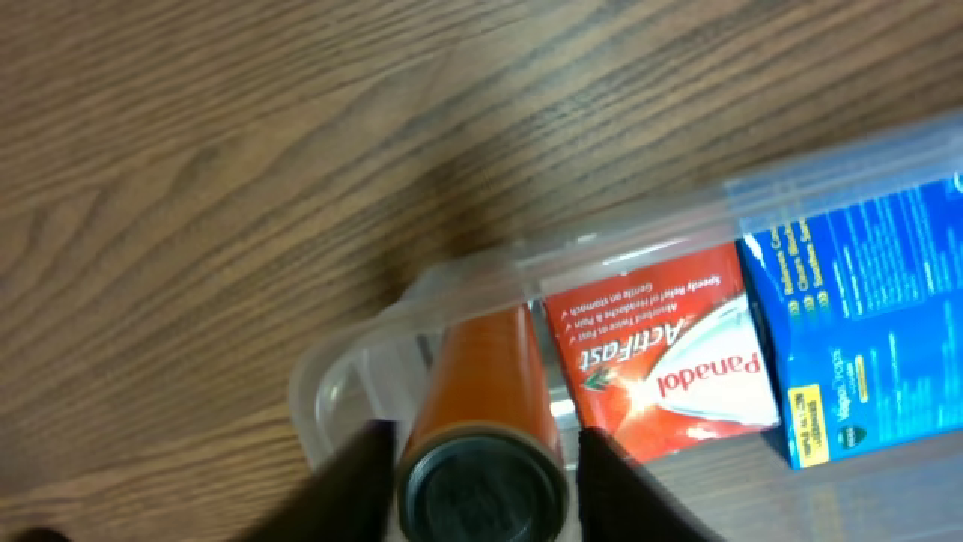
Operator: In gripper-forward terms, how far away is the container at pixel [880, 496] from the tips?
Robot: 88 millimetres
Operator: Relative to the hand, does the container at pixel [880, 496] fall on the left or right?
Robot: right
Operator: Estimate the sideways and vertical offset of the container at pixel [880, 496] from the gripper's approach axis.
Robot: right 188 millimetres, down 123 millimetres
